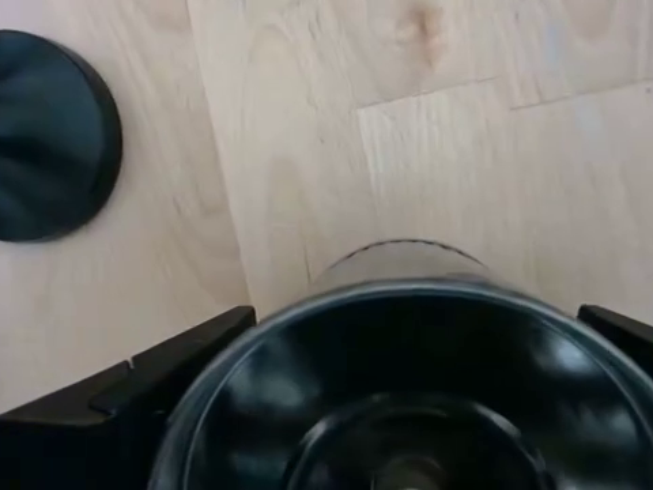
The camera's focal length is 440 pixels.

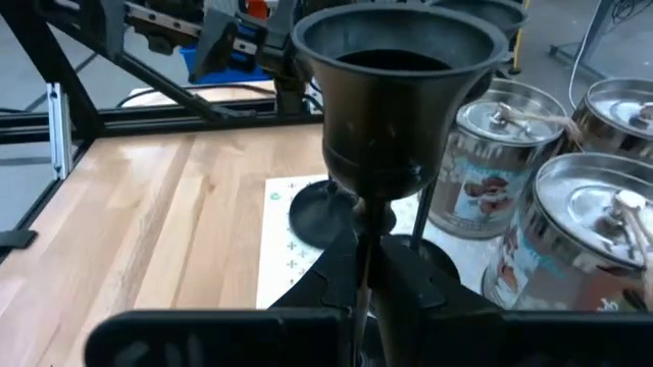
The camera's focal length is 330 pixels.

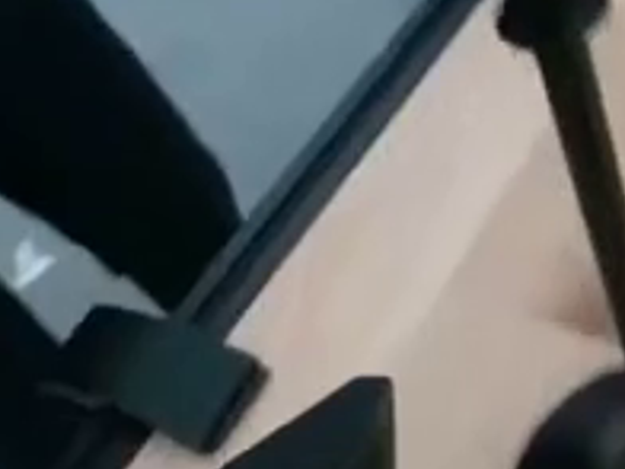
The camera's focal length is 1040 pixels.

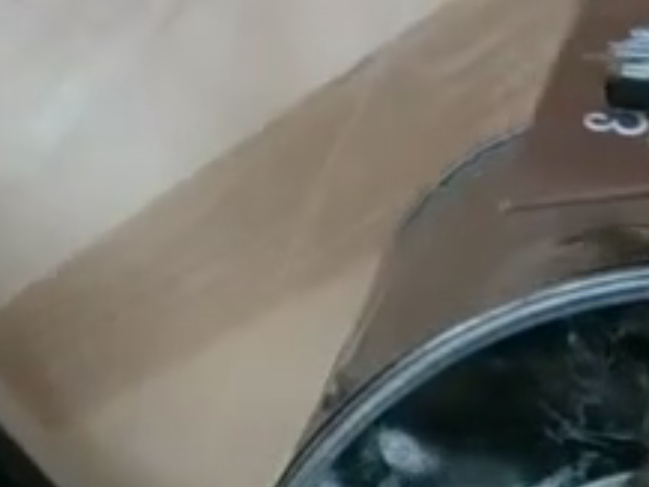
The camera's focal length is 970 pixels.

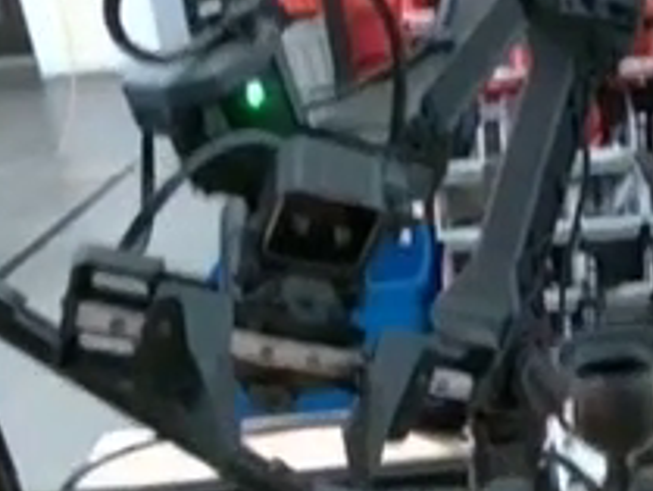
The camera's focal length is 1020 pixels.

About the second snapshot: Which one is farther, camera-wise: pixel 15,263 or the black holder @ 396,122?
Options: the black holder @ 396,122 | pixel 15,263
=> pixel 15,263
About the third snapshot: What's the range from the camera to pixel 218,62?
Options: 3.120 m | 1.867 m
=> 1.867 m
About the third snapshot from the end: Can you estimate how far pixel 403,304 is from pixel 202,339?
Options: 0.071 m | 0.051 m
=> 0.051 m
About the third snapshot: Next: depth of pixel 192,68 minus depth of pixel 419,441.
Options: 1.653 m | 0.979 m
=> 1.653 m
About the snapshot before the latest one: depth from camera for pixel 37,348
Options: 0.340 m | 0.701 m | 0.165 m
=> 0.165 m
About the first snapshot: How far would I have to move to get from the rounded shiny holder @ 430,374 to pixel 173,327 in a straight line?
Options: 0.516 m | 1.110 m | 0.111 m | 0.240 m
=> 0.111 m
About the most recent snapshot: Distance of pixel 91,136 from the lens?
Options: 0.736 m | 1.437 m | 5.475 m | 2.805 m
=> 5.475 m
